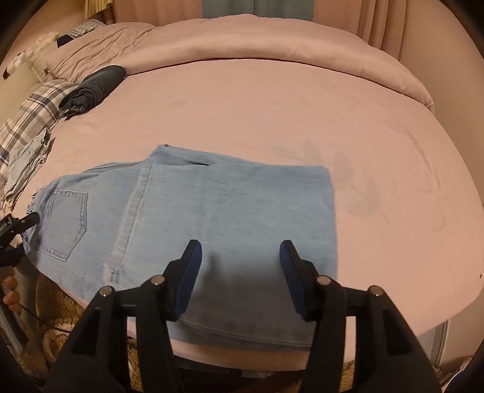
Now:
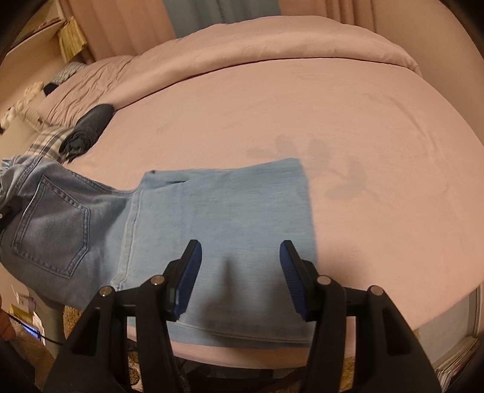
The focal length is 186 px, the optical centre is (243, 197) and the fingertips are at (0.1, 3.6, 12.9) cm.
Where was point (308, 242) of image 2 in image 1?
[331, 251]
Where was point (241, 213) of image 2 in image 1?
[268, 211]
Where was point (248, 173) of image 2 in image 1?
[280, 172]
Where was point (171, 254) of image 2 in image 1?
[182, 243]
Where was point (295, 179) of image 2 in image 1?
[324, 187]
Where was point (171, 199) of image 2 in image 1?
[190, 181]
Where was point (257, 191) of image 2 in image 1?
[287, 192]
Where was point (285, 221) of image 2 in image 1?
[310, 227]
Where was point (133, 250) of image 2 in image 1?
[134, 230]
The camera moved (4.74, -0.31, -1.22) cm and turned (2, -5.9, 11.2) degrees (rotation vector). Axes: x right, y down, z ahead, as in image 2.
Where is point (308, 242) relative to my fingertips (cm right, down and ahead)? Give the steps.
In image 1: (331, 251)
Lens distortion: too large to triangulate
Depth ≈ 15.9 cm
Right of the camera ≈ 5.9 cm
Down from the camera ≈ 4.1 cm
Offset = (right, down, depth) − fingertips = (5.9, 4.1, 15.9) − (0.1, 3.6, 12.9) = (5.8, 0.5, 3.0) cm
Between the fingers? no
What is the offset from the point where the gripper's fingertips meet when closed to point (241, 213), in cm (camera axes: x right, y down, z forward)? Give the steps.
In image 1: (268, 211)
Lens distortion: small
With the camera's turn undone = (268, 211) rotated by (-2, 5.9, -11.2) degrees = (291, 211)
Disparity in x = 291 − 241 = 50 px
Pixels from centre = 291 − 243 = 48 px
Depth = (focal length × move right − pixels from centre × move ahead) ÷ disparity = (186 × 4.74 − 48 × (-1.22)) ÷ 50 = (881.64 − (-58.56)) ÷ 50 = 940.2 ÷ 50 = 18.8 cm
Right of the camera = (x − centre x) × depth ÷ focal length = (241 − 243) × 18.8 ÷ 186 = -0.2 cm
Down from the camera = (y − centre y) × depth ÷ focal length = (213 − 197) × 18.8 ÷ 186 = 1.6 cm
Offset = (right, down, depth) − fingertips = (-0.2, 1.6, 18.8) − (0.1, 3.6, 12.9) = (-0.3, -2.0, 5.9) cm
Between the fingers? no
